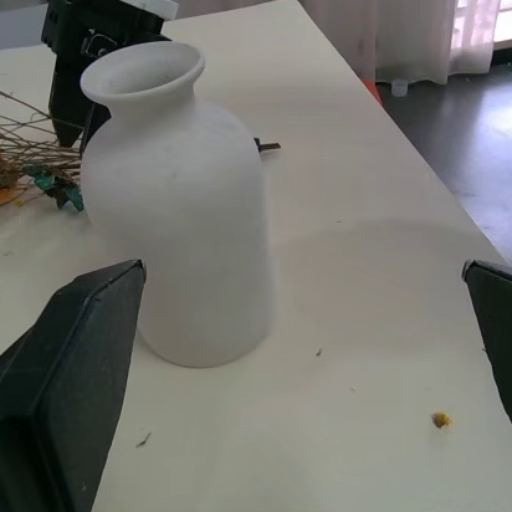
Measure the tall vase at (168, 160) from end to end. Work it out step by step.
Physical size ≈ 15.3 cm
Edges: (155, 42), (193, 365)
Size in the image = √((193 - 155)² + (365 - 42)²) = 325 px
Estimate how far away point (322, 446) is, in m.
0.21
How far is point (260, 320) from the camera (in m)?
0.25
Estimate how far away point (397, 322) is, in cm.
25.7
